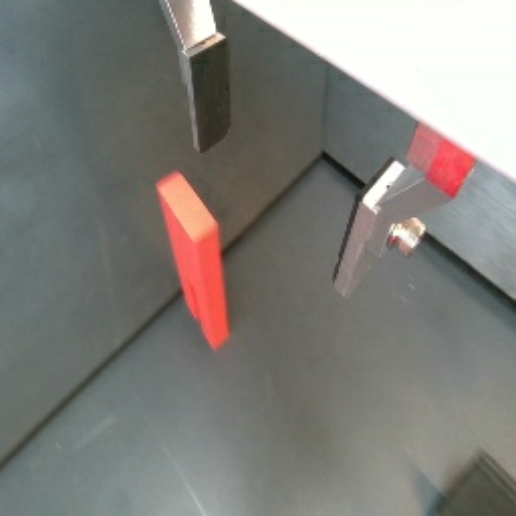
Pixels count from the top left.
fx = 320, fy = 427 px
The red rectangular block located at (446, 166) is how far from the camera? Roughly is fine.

8 centimeters or so.

